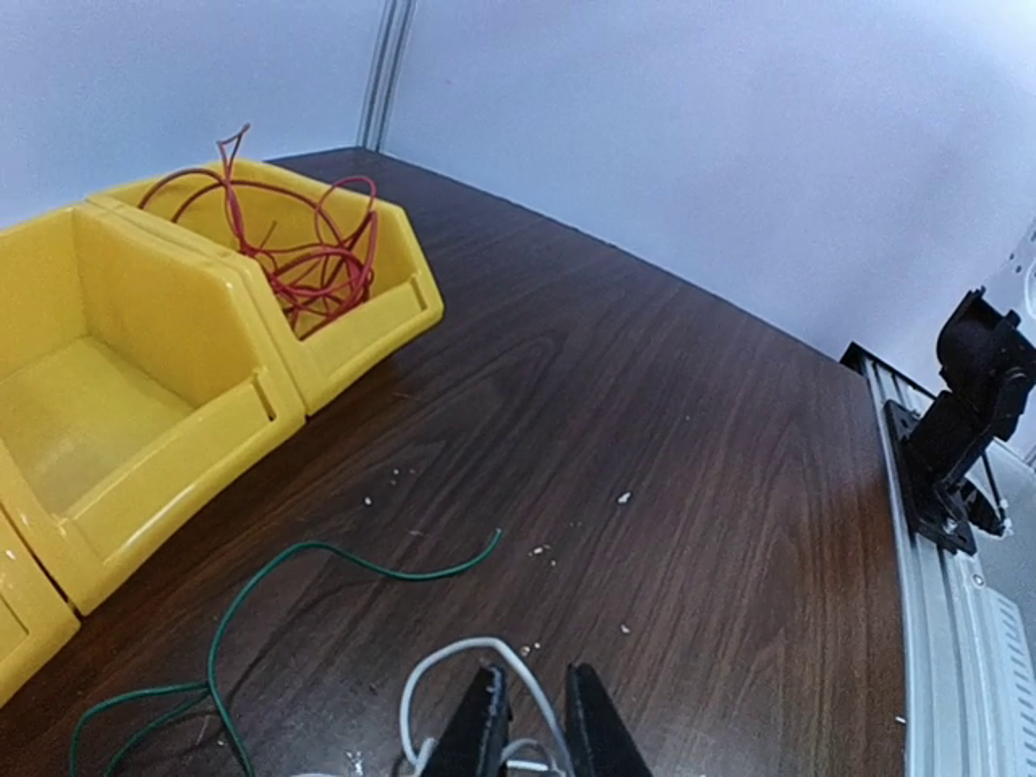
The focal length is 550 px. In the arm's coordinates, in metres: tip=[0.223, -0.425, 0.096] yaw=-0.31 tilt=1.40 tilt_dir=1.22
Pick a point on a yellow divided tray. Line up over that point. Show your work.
Yellow divided tray: pixel (335, 355)
Going straight down, the gripper lands: below the image
Gap right in the image ≈ -0.082 m
Gap up in the image ≈ 0.154 m
Image right, in the arm's axes = (cos(yaw), sin(yaw)) = (cos(-0.31), sin(-0.31)) = (0.952, -0.305)
Image up, in the arm's axes = (-sin(yaw), cos(yaw)) = (0.305, 0.952)
Move = gap right × image right + gap up × image up = -0.082 × (0.952, -0.305) + 0.154 × (0.305, 0.952) = (-0.031, 0.172) m
New position = tip + move = (0.223, -0.425) + (-0.031, 0.172) = (0.192, -0.253) m
Length of the move = √((-0.031)² + 0.172²) = 0.175 m
Already lined up (within 0.02 m)? 0.175 ≥ 0.02, so no
